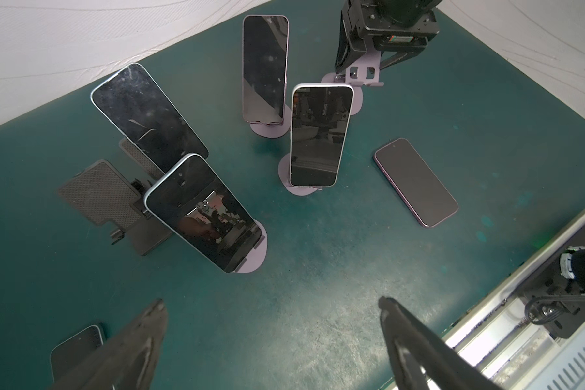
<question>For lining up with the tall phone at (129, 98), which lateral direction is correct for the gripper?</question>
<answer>Left.</answer>
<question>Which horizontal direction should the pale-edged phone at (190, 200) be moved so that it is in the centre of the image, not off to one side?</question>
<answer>Right.</answer>
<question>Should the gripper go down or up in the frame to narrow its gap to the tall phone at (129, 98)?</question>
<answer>Up.</answer>
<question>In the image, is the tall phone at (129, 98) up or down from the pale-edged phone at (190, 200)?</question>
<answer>Up.</answer>
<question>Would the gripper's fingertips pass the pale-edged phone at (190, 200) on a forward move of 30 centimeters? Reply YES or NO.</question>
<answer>YES.</answer>
